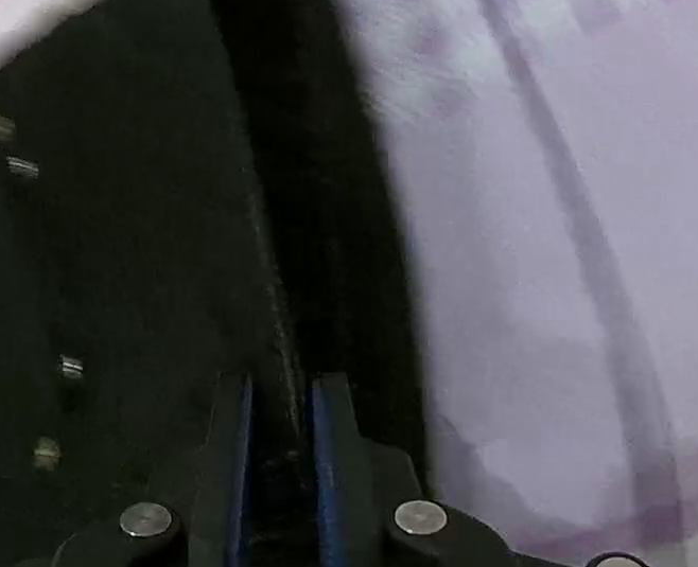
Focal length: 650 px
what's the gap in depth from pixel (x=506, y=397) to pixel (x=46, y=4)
Pixel (x=46, y=4) is farther by 17.6 cm.
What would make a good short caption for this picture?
Gripper beside dark and lilac surfaces
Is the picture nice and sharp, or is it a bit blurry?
It's rather blurry, and the dark areas show little detail.
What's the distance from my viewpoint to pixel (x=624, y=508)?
Somewhere near 13.6 cm.
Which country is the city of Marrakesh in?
Morocco
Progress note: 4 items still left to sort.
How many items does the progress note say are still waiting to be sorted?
4 items
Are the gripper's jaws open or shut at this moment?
They are partly open, with a narrow gap between them.
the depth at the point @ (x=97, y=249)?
Roughly 15.8 cm.
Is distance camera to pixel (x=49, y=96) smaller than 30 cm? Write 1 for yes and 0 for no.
1
